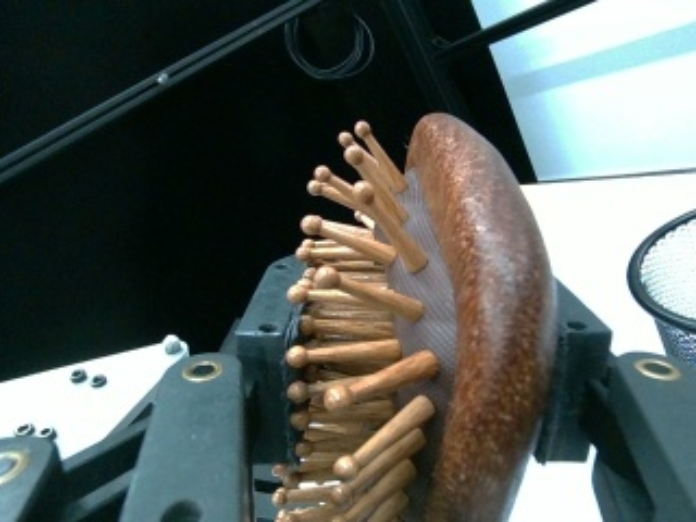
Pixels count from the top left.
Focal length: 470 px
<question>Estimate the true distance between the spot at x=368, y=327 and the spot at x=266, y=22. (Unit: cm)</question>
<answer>About 134.2 cm, straight-line.</answer>
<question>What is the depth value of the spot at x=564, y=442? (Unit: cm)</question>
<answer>That's 7.9 cm.</answer>
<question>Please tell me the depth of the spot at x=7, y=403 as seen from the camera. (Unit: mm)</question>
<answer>The camera is 147 mm from the spot at x=7, y=403.</answer>
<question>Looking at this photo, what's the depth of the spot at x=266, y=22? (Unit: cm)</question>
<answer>The depth is 124.6 cm.</answer>
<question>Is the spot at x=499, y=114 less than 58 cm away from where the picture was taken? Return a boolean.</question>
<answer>False</answer>
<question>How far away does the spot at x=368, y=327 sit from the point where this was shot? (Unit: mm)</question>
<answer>The depth is 87 mm.</answer>
